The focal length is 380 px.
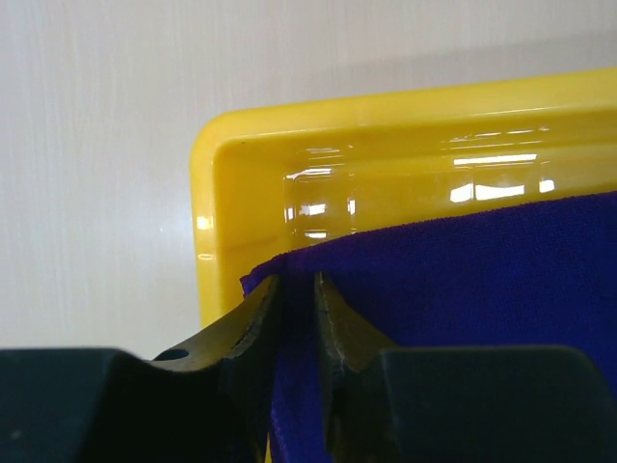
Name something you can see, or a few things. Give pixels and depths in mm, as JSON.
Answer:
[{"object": "purple towel", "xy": [463, 280], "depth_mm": 130}, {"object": "yellow tray", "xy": [386, 116], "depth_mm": 111}]

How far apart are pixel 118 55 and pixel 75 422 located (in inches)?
9.18

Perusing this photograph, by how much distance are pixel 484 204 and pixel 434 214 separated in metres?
0.021

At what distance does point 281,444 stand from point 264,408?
0.060 metres

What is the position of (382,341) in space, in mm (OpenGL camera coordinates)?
(16, -23, -83)

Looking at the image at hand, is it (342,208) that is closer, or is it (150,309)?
(342,208)

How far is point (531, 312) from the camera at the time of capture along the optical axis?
127 millimetres

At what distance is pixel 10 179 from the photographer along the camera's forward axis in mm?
243

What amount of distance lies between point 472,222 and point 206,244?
0.301 feet

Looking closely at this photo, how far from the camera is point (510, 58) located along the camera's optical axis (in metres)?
0.158

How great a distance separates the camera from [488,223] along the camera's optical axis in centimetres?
12.8

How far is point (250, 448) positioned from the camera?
0.242 feet

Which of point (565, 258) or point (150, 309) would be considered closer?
point (565, 258)

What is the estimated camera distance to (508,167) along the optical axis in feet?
0.514

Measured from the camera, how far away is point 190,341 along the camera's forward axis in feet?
0.277

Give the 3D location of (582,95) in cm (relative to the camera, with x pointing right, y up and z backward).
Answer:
(7.1, 3.6, -9.8)

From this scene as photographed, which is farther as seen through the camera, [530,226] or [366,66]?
[366,66]

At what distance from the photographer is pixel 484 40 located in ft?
0.524
